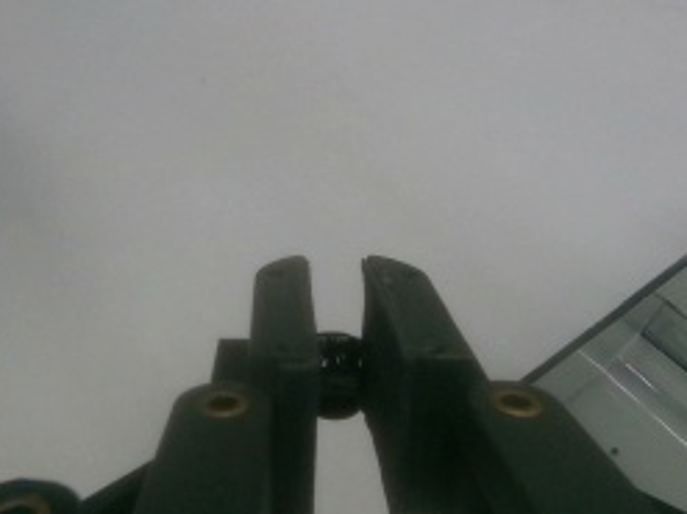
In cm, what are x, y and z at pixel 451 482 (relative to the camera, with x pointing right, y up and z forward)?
(1.4, -2.9, 7.8)

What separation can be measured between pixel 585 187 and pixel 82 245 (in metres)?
0.182

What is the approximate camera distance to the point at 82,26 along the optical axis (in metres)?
0.289

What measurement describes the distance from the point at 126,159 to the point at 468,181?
13.2 centimetres

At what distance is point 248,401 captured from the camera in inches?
2.79

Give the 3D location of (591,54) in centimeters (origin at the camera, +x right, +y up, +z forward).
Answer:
(10.8, 8.9, 27.9)

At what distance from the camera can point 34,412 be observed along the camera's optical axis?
0.543 feet

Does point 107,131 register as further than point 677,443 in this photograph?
Yes

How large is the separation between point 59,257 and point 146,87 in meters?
0.097

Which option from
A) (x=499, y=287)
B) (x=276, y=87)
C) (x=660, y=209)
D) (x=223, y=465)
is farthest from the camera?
(x=276, y=87)

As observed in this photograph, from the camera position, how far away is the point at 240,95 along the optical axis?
258 mm

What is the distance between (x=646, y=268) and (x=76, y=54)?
255 mm

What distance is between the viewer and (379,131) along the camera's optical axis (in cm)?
24.5

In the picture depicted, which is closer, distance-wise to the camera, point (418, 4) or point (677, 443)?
point (677, 443)

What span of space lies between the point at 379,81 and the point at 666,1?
0.494 ft

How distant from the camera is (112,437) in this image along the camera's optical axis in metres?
0.163

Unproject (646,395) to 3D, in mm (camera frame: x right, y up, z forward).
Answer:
(84, -39, 176)

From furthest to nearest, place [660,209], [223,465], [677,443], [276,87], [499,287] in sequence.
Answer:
[276,87] → [660,209] → [499,287] → [677,443] → [223,465]

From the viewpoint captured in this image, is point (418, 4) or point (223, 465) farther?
point (418, 4)

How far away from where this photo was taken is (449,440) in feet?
0.255

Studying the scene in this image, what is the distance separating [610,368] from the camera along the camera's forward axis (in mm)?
180

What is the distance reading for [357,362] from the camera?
0.096 metres
